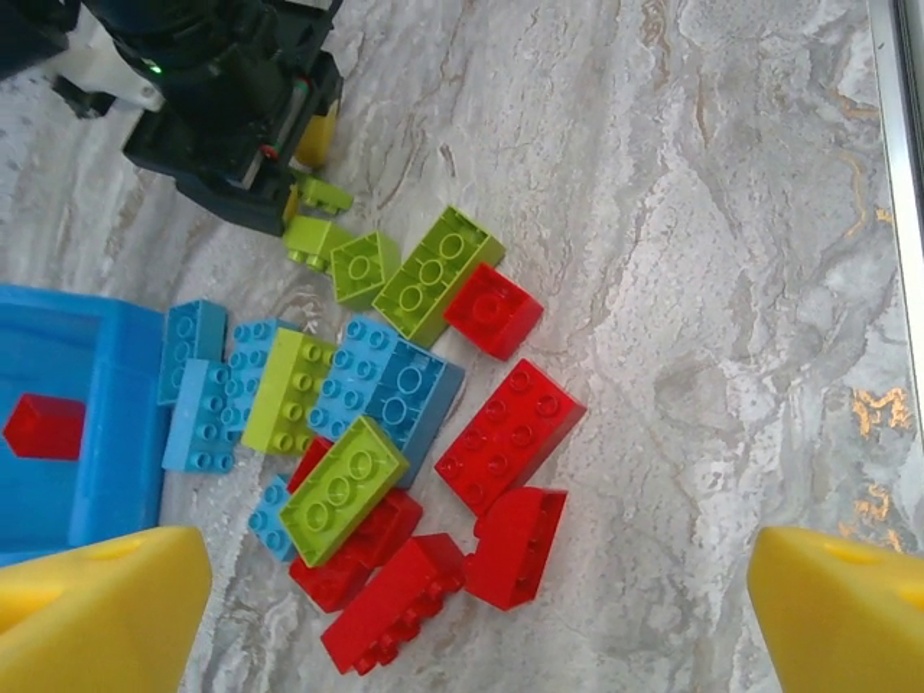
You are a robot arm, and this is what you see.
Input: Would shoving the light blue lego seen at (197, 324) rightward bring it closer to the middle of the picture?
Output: yes
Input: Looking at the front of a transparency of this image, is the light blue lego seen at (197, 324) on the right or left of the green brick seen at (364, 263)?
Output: left
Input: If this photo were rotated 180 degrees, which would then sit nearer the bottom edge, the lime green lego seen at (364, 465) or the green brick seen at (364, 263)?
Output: the green brick
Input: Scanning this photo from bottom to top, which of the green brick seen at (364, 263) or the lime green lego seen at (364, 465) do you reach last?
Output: the green brick
